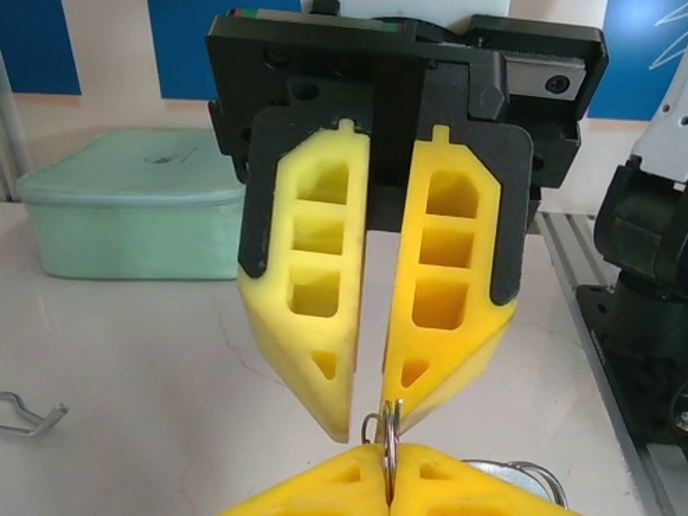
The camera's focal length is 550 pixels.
the depth at the spot at [181, 476], in centimeters?

32.7

the depth at the spot at [492, 64], in centimeters?

12.5

the depth at the spot at [506, 397], in centimeters?

38.2

the depth at the spot at [456, 209], in centimeters?

12.2

the depth at the spot at [640, 320], in centimeters?

38.4

